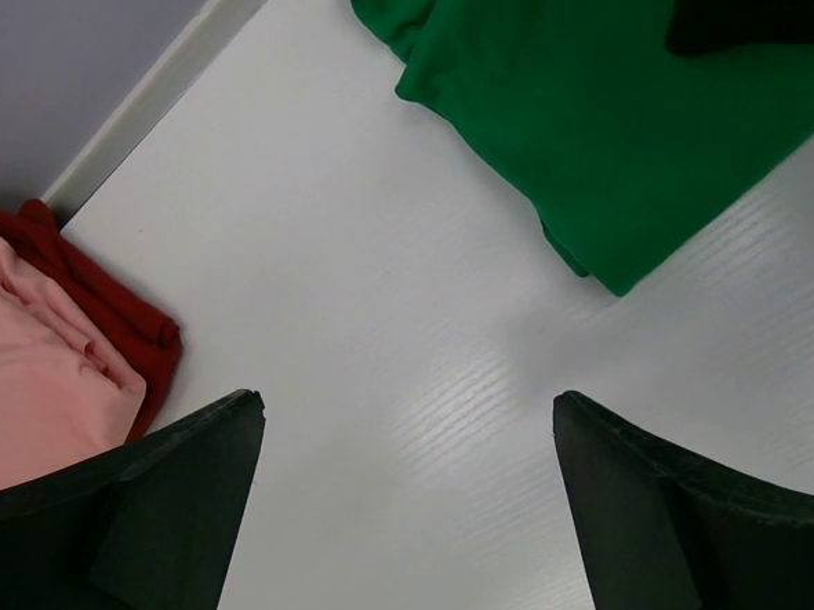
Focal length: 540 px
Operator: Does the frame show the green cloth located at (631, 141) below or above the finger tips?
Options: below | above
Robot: above
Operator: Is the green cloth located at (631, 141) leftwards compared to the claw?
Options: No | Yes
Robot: No
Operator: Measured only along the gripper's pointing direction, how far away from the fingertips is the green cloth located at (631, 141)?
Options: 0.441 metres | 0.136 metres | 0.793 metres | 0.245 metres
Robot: 0.136 metres
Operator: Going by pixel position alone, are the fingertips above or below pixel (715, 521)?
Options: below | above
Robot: above
